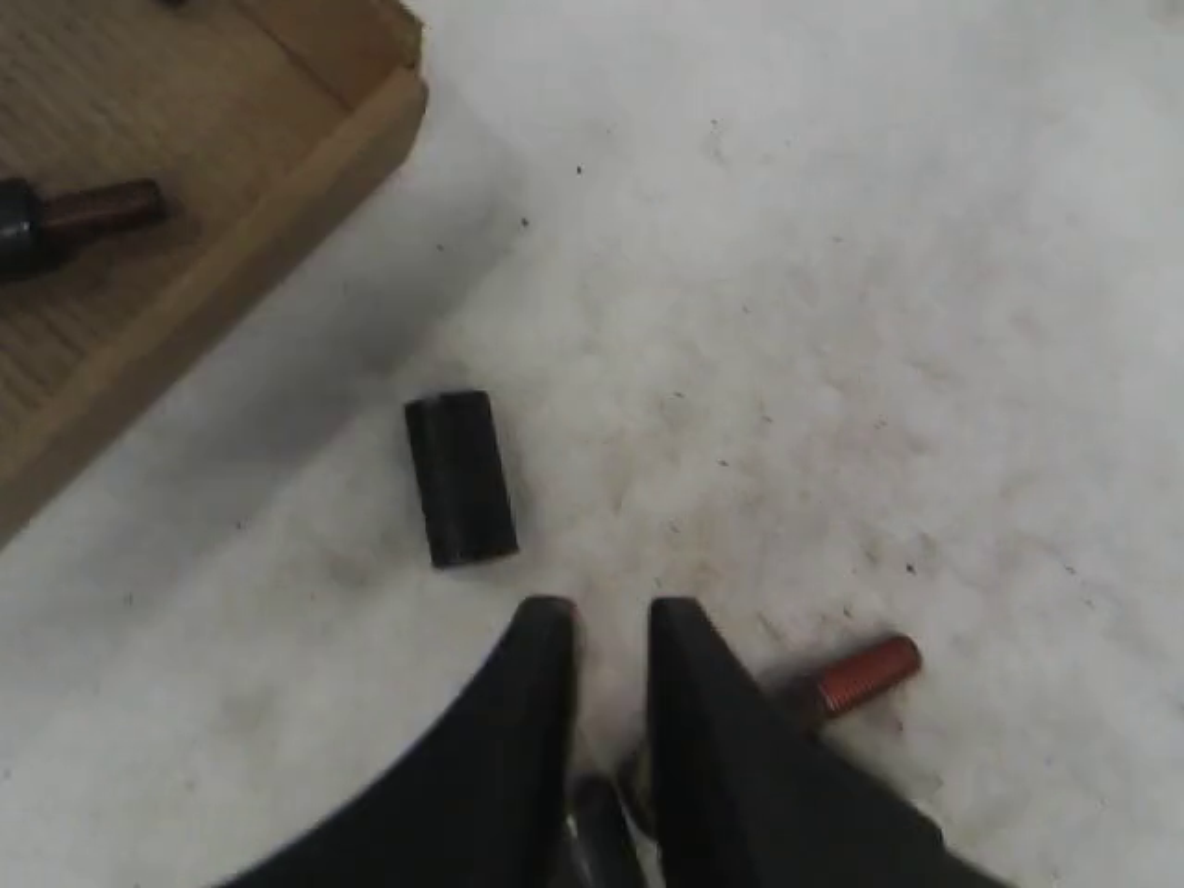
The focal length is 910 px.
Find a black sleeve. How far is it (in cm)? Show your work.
Pixel: (459, 474)
Opposite edges: (443, 392), (477, 563)
Apparent size = √((477 − 443)² + (563 − 392)²) = 174 px
Real size ≈ 3.8 cm
Distance from the camera = focal length × real size ÷ apparent size = 910 × 3.8 ÷ 174 = 19.9 cm
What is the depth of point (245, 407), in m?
0.205
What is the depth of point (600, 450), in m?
0.224
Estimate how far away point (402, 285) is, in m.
0.220
